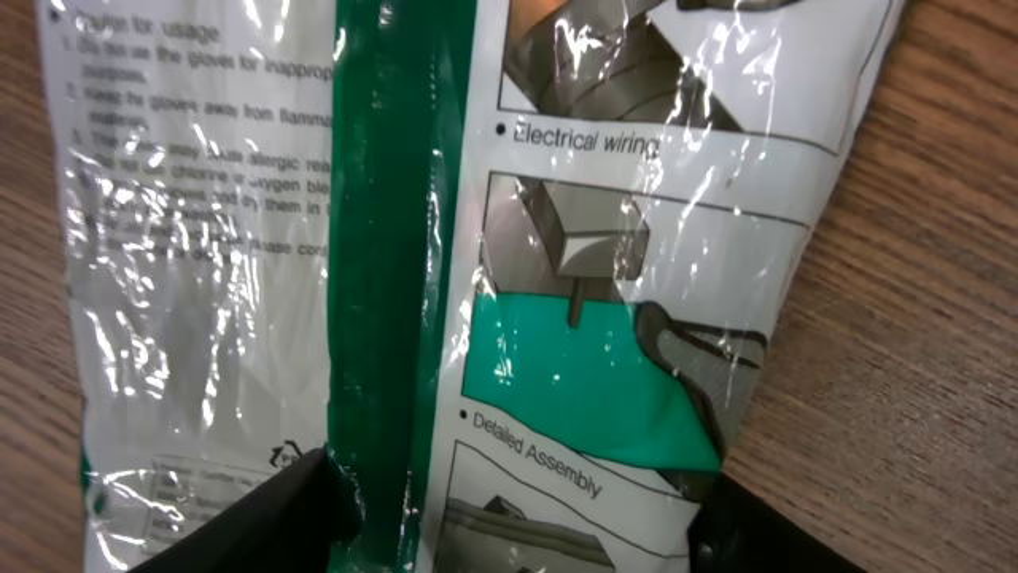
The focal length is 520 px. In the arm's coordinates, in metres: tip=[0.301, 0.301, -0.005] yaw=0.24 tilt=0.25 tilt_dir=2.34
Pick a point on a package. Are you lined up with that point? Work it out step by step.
Package: pixel (188, 80)
Spot straight below the gripper: (507, 456)
Offset right in the picture ≈ -0.058 m
Offset up in the picture ≈ 0.070 m
Picture right, in the arm's axes = (cos(yaw), sin(yaw)) = (cos(0.24), sin(0.24)) = (0.971, 0.238)
Picture up, in the arm's axes = (-sin(yaw), cos(yaw)) = (-0.238, 0.971)
Move = offset right × picture right + offset up × picture up = -0.058 × (0.971, 0.238) + 0.070 × (-0.238, 0.971) = (-0.073, 0.054) m
Goal = tip + move = (0.301, 0.301) + (-0.073, 0.054) = (0.228, 0.355) m
Distance to move = √((-0.073)² + 0.054²) = 0.091 m
Lined up (within 0.02 m)? 0.091 ≥ 0.02, so no
